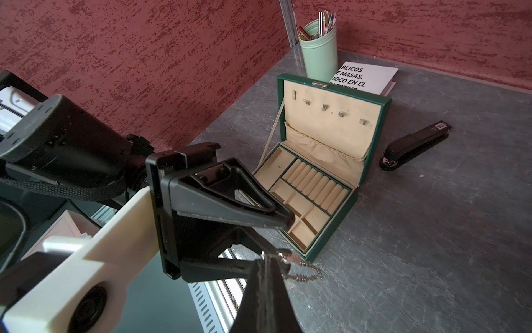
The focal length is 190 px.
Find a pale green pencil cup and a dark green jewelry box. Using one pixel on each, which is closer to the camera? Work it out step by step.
Pale green pencil cup: pixel (320, 50), depth ≈ 54.5 cm
Dark green jewelry box: pixel (313, 171), depth ≈ 44.0 cm
Depths: 44.0 < 54.5
Closer: dark green jewelry box
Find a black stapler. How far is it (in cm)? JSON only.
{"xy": [405, 148], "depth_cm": 38.9}
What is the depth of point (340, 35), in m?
0.692
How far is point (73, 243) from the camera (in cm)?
9.6
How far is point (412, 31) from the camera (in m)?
0.514
